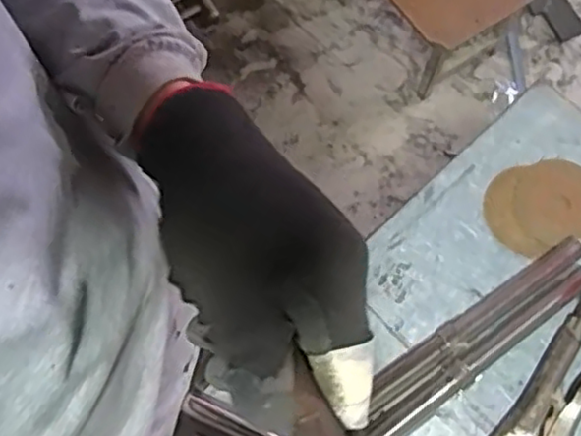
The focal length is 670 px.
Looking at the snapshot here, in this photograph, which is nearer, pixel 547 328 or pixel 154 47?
pixel 154 47

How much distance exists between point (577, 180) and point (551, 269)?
0.312 ft

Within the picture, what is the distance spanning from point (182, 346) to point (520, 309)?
280 millimetres

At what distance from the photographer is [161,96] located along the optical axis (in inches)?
12.79

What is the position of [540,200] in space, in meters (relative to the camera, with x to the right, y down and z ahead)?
(0.229, -0.017, 0.606)

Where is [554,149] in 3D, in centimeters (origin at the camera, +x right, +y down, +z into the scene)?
(25.1, -6.6, 62.5)

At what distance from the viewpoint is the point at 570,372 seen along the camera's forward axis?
0.553 meters

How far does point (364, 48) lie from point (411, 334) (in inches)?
48.94

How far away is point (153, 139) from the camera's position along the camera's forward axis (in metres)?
0.330

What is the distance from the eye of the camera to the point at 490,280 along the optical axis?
58.2 cm

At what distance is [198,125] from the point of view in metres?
0.319

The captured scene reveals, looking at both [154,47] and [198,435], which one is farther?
[198,435]

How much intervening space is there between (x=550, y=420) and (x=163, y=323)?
1.040 ft

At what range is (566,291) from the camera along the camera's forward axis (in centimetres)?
56.4

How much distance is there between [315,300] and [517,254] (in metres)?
0.363

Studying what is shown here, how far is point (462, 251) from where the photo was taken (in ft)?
1.928

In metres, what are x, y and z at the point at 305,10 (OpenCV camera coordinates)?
(0.039, -0.539, 1.705)

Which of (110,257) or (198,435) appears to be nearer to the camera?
(110,257)

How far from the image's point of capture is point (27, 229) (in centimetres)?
28.2

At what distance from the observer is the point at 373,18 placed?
67.63 inches

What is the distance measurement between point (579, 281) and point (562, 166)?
0.114 metres
